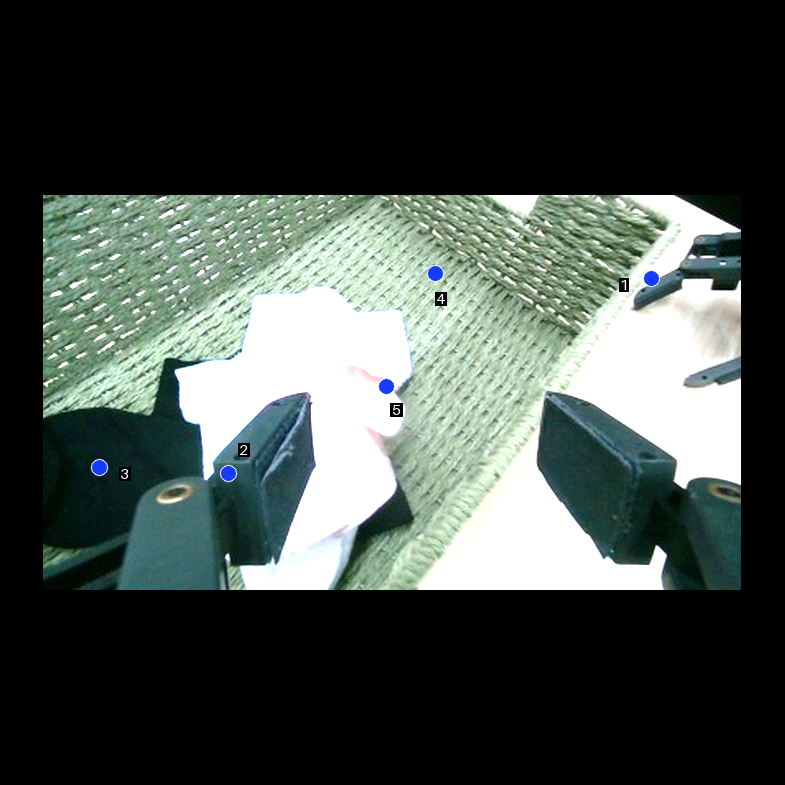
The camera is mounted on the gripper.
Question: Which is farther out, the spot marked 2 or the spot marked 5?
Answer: spot marked 5

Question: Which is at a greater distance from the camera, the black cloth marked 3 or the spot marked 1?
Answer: spot marked 1

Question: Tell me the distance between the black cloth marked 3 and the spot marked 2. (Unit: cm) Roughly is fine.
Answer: 20

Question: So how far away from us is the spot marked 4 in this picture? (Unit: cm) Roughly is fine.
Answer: 32

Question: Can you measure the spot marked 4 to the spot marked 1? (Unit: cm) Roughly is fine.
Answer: 22

